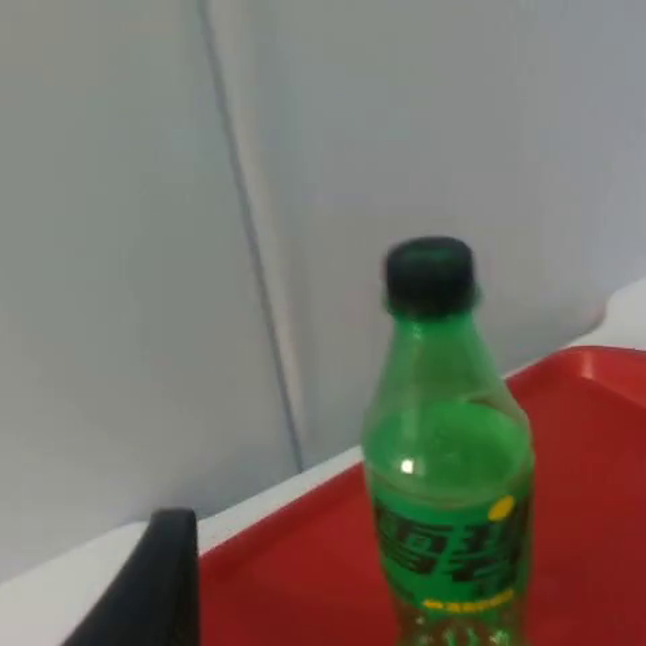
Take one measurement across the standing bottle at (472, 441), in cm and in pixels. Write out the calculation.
Physical size ≈ 5.9 cm
Edge pixels: (364, 441), (532, 441)
Size in the image = 532 - 364 = 168 px
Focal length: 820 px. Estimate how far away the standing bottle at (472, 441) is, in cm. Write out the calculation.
Distance = focal length * physical size / size in the image = 820 * 5.9 / 168 = 28.8 cm
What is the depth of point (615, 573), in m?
0.438
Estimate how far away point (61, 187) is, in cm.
42.5
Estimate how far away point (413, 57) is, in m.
0.479
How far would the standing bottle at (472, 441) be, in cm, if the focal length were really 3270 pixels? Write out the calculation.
Distance = focal length * physical size / size in the image = 3270 * 5.9 / 168 = 114.8 cm
